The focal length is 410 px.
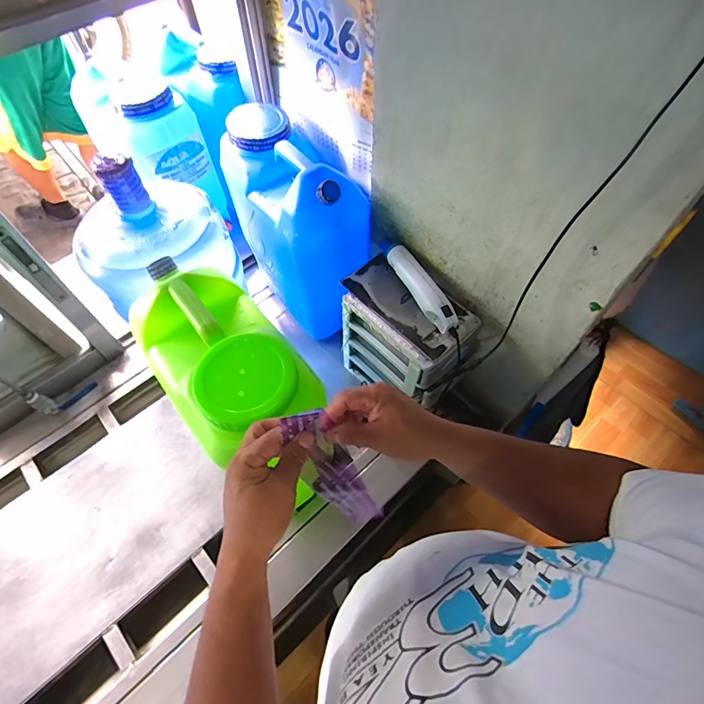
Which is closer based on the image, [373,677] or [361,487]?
[373,677]

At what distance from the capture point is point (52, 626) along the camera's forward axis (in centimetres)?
73.3

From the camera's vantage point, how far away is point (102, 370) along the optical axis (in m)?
1.041

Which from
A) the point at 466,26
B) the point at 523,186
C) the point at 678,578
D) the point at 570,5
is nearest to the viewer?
the point at 678,578

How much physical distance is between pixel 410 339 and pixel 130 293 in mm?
469

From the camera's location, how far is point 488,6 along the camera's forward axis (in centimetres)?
43.2

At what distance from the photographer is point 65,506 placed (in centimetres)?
84.2

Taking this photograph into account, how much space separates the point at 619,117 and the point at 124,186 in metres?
0.682

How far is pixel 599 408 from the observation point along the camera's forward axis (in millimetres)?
1727

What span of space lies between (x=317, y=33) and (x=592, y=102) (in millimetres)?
505

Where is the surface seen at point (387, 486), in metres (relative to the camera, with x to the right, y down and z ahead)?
(0.064, 0.242, 0.733)

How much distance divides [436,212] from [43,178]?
6.318 feet

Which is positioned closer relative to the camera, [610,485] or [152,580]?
[610,485]

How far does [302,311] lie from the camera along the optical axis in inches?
37.49

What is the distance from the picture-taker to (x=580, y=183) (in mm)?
473

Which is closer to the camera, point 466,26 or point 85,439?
point 466,26

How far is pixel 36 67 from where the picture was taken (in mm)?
1378

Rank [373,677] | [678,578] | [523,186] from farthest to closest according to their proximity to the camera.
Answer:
[523,186] > [373,677] > [678,578]

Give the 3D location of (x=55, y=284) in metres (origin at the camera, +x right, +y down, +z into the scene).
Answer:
(-0.595, -0.135, 0.821)

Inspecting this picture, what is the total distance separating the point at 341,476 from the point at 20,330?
0.860 metres

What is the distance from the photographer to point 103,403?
3.208ft

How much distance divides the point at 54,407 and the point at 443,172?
0.938 metres

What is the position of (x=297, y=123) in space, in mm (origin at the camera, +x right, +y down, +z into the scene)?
(-118, -501, 894)
